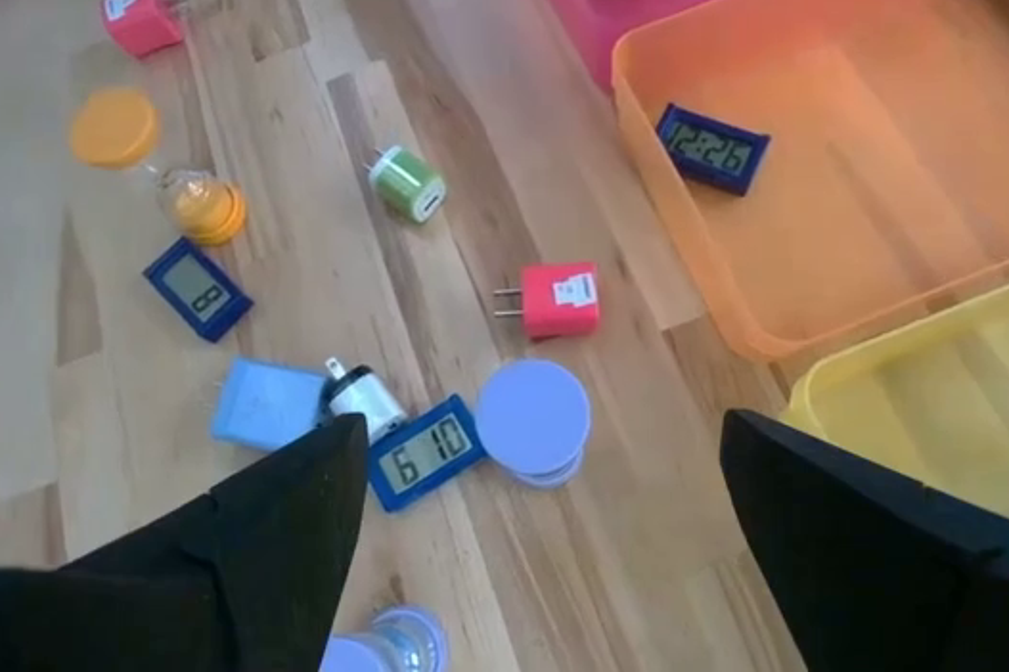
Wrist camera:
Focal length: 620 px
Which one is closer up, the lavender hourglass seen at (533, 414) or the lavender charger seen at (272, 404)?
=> lavender hourglass
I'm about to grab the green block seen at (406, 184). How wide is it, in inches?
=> 1.7
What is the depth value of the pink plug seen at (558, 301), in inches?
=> 12.6
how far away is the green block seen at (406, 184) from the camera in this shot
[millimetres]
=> 356
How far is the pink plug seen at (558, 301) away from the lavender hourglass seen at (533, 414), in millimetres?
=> 97
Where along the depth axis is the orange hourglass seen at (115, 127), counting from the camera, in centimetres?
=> 30.7
